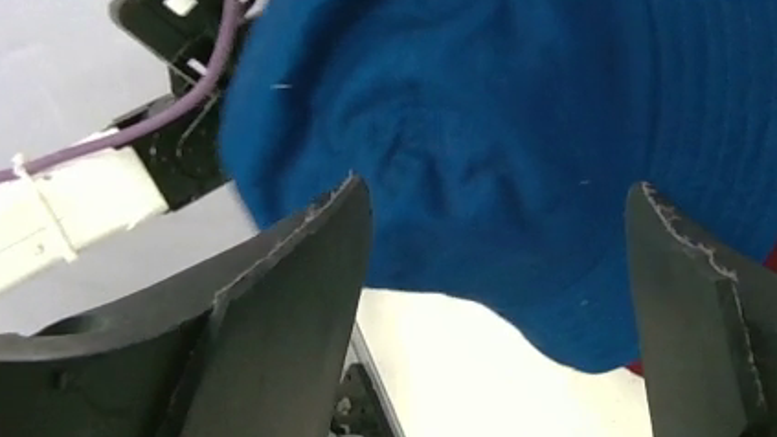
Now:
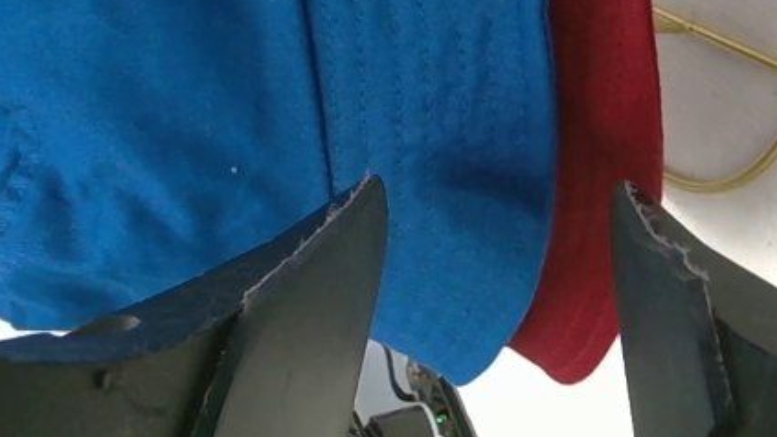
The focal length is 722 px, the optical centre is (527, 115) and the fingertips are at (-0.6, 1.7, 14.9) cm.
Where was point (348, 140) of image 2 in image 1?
[664, 177]
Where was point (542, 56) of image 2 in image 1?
out of view
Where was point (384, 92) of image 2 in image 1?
[697, 151]
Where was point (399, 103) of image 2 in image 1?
[704, 160]
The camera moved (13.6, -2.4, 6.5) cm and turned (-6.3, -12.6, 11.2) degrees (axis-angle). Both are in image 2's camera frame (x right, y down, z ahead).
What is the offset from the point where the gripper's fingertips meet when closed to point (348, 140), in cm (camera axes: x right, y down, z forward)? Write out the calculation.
Same point in image 1: (664, 177)
Lens distortion: small
With the camera's turn undone = (664, 177) rotated by (6.3, 12.6, -11.2) degrees = (840, 53)
Parallax in x = 840 - 348 = 492 px
Pixels from centre = 840 - 527 = 313 px
Depth = (focal length * move right - pixels from centre * move ahead) / parallax = (722 * 13.6 - 313 * 6.5) / 492 = (9819.2 - 2034.5) / 492 = 7784.7 / 492 = 15.8 cm
Right of the camera = (x - centre x) * depth / focal length = (348 - 527) * 15.8 / 722 = -3.9 cm
Down from the camera = (y - centre y) * depth / focal length = (140 - 115) * 15.8 / 722 = 0.5 cm
From the fingertips = (right, down, depth) - fingertips = (-3.9, 0.5, 15.8) - (-0.6, 1.7, 14.9) = (-3.3, -1.2, 0.9) cm
Would the fingertips close on that exact spot? maybe
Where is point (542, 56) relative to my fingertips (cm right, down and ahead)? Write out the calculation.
Same point in image 1: out of view, so can't triangulate
Depth by eye ≈ 14.8 cm
Right of the camera = (x - centre x) * depth / focal length = (542 - 527) * 14.8 / 722 = 0.3 cm
Down from the camera = (y - centre y) * depth / focal length = (56 - 115) * 14.8 / 722 = -1.2 cm
From the fingertips = (right, down, depth) - fingertips = (0.3, -1.2, 14.8) - (-0.6, 1.7, 14.9) = (0.9, -2.9, -0.1) cm
Would the fingertips close on that exact spot? no
